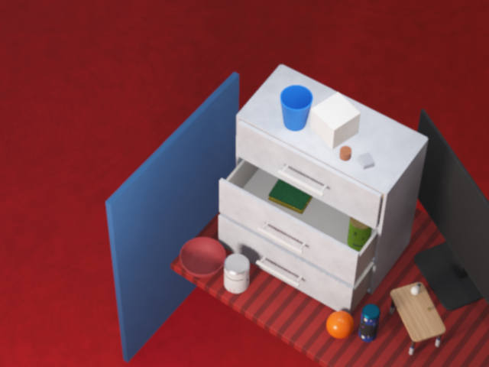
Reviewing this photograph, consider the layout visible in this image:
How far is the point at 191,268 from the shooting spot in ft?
14.21

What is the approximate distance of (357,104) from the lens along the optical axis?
4.07 metres

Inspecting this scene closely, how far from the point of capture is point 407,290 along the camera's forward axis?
4.19m

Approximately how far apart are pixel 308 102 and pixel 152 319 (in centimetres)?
138.1

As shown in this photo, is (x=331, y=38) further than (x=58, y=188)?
Yes

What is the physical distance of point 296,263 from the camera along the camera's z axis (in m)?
4.19

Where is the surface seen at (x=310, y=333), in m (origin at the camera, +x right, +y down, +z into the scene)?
(0.192, 0.437, 4.210)

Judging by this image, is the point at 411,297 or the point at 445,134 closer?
the point at 411,297

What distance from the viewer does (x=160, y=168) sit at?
14.687ft

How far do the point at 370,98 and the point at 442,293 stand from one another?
166.3cm

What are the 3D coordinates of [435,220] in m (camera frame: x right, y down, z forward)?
(0.570, 0.110, 4.305)

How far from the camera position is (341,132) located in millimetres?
3935

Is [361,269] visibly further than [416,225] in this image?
No

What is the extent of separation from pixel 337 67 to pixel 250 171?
171.1cm

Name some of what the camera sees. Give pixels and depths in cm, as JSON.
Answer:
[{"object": "cup", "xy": [296, 106], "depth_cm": 401.9}, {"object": "can", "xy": [236, 273], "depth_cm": 420.2}]

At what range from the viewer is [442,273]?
432.8cm

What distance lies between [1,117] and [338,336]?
2.11 m

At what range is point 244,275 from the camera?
4.22 metres
